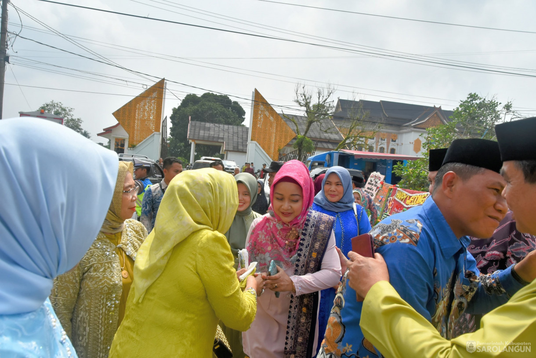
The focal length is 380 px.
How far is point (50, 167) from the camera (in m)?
0.690
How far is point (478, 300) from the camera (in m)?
1.056
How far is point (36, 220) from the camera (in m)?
0.686
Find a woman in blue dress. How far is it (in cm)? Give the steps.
Position in the image: (342, 229)
Edges: (318, 348), (343, 168)
Size in the image = √((343 - 318)² + (348 - 168)²) = 182 px
Physical size ≈ 101.7 cm
Depth = focal length × physical size / size in the image = 380 × 101.7 / 182 = 212.3 cm
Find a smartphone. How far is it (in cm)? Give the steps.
Position in the image: (362, 250)
Edges: (360, 301), (363, 233)
Size in the image = √((363 - 360)² + (301 - 233)²) = 68 px
Physical size ≈ 17.1 cm
Depth = focal length × physical size / size in the image = 380 × 17.1 / 68 = 95.6 cm
